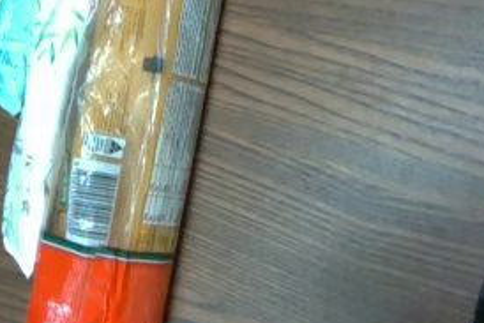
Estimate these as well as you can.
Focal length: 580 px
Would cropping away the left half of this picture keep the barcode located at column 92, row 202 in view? no
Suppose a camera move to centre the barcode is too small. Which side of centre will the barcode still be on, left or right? left
